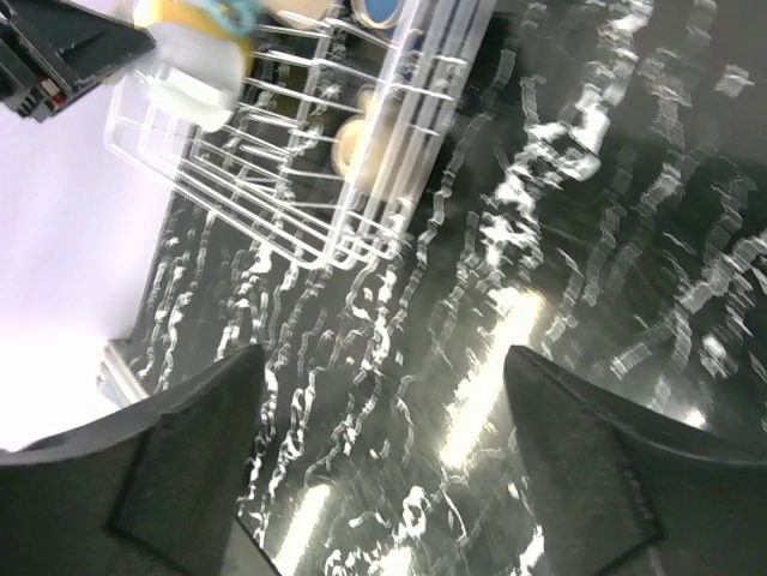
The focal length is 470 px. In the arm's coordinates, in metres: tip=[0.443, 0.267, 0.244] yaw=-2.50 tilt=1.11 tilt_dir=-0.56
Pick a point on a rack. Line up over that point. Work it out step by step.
Rack: pixel (267, 174)
Where the gripper would land: (578, 349)
Gap right in the picture: about -0.334 m
Gap up in the picture: about 0.205 m
Picture right, in the arm's axes = (cos(yaw), sin(yaw)) = (cos(-2.50), sin(-2.50)) = (-0.801, -0.598)
Picture up, in the arm's axes = (-sin(yaw), cos(yaw)) = (0.598, -0.801)
Move = gap right * picture right + gap up * picture up = -0.334 * (-0.801, -0.598) + 0.205 * (0.598, -0.801) = (0.390, 0.036) m
Goal = tip + move = (0.443, 0.267) + (0.390, 0.036) = (0.833, 0.303) m
Distance to move = sqrt(0.390^2 + 0.036^2) = 0.392 m
Lined up before the move (within 0.02 m)? 0.392 >= 0.02, so no
